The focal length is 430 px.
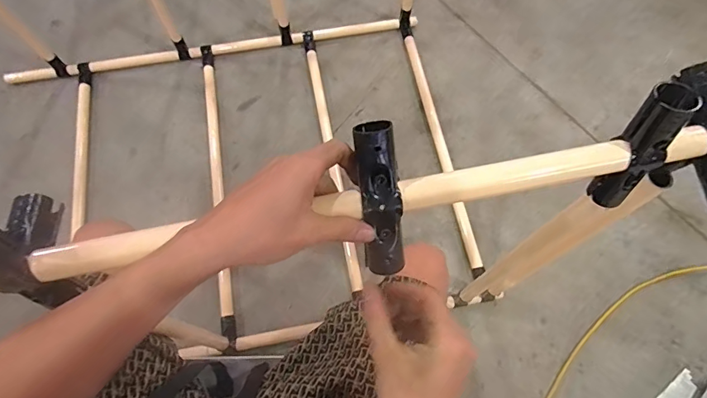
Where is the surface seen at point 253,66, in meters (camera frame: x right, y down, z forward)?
(-0.290, -0.384, 1.250)

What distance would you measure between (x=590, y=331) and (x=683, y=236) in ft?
1.114

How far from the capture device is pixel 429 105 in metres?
1.188

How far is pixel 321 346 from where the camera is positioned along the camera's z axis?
0.575m

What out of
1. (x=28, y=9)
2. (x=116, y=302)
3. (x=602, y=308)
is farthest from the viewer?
(x=28, y=9)

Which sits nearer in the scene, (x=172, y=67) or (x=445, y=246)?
(x=445, y=246)

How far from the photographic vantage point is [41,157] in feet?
3.640

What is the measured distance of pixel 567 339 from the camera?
0.986 meters

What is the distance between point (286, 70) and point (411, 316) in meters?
1.029

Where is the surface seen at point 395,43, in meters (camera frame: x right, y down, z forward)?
(0.128, -0.471, 1.305)

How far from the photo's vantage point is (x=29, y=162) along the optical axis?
1.100m

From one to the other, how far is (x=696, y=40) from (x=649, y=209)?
25.40 inches

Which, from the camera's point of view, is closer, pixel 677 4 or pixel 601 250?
pixel 601 250

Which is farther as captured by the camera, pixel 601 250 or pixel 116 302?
pixel 601 250

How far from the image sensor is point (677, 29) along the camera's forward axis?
1.346 m

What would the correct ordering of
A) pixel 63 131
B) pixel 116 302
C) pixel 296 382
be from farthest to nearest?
1. pixel 63 131
2. pixel 296 382
3. pixel 116 302

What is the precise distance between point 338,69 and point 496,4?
1.746 feet

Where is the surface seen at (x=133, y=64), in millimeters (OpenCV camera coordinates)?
(-631, -387, 1232)

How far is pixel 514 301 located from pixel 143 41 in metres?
1.300

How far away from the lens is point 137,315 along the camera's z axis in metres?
0.297

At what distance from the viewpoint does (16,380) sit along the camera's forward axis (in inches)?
11.11

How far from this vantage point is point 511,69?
1.239m

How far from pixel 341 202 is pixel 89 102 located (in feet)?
3.649
